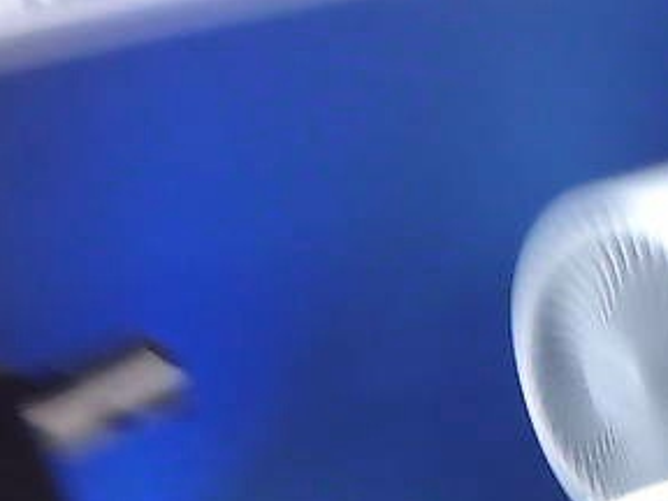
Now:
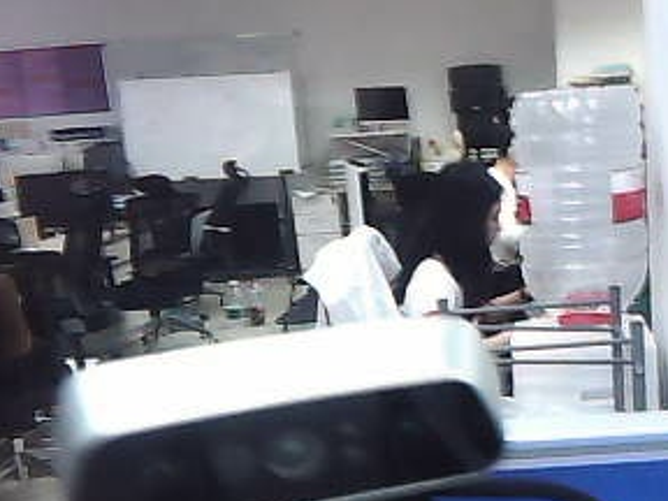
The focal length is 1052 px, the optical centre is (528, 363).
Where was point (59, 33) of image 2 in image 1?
out of view
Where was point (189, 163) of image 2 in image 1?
out of view
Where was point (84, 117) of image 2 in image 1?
out of view
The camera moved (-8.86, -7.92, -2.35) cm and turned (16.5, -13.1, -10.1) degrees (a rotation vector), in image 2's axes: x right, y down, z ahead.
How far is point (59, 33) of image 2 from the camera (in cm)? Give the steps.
In image 1: out of view, so can't triangulate
Estimated depth ≈ 613.9 cm
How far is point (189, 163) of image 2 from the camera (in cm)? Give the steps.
In image 1: out of view, so can't triangulate
Estimated depth ≈ 606.4 cm
